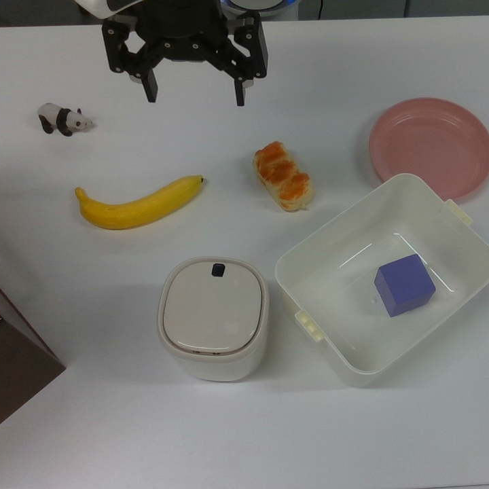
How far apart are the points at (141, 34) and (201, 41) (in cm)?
5.4
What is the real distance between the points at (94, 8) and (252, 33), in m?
0.152
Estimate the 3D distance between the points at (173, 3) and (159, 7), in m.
0.013
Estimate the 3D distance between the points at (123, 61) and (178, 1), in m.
0.126
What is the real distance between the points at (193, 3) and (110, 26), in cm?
9.6
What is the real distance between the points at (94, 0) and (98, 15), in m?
0.012
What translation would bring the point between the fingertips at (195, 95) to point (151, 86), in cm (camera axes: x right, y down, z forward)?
-4.3, -0.5, -1.7
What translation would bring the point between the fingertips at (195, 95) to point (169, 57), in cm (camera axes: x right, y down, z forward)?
-1.4, -2.0, -6.4
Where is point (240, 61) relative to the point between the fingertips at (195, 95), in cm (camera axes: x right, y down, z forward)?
5.1, -2.3, -4.2
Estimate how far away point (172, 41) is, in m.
0.552
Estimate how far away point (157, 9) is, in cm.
49.3
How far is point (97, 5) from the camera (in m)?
0.435
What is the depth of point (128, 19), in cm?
55.0
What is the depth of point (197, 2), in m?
0.496
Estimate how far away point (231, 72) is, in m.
0.589
